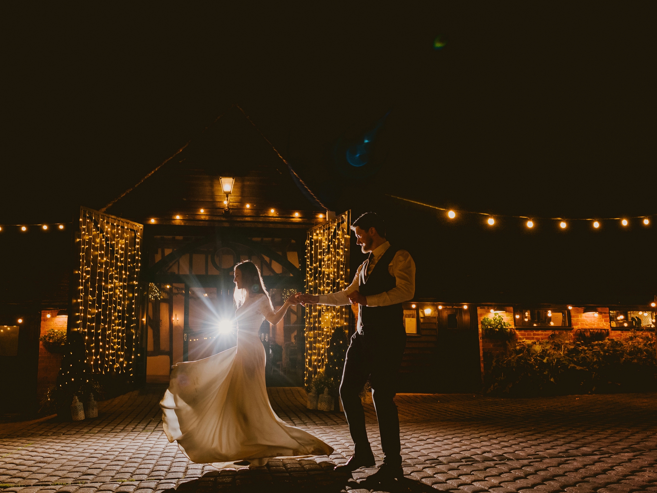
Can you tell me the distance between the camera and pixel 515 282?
1340cm

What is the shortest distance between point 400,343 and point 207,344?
36.7 ft

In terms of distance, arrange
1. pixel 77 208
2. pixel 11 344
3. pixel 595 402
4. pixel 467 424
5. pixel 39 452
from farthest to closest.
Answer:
pixel 11 344
pixel 595 402
pixel 77 208
pixel 467 424
pixel 39 452

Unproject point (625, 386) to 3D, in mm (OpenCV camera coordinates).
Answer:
(7709, 3650, 12145)

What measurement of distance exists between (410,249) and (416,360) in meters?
3.12

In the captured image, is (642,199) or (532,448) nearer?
(532,448)

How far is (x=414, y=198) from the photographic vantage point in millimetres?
13035

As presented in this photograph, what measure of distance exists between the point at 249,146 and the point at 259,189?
0.90 m

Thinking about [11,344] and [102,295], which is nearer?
[102,295]

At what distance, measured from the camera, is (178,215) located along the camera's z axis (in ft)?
33.1

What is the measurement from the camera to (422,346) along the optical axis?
13002 mm

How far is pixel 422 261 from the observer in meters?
13.0

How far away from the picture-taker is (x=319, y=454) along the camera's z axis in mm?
3714

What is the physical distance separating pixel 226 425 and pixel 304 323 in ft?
24.1

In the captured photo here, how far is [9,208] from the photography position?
11.6 m

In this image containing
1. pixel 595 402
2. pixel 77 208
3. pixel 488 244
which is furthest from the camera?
pixel 488 244

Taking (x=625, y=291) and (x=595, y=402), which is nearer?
(x=595, y=402)

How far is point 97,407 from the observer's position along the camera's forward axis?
7.22m

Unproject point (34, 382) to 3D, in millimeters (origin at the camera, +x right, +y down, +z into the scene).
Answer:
(-7490, 3467, 11481)

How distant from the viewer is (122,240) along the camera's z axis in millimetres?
9538

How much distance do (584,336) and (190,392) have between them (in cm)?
1295

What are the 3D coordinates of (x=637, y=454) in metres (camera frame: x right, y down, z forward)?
(2.87, 1.94, 4.35)

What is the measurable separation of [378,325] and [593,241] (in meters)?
13.2
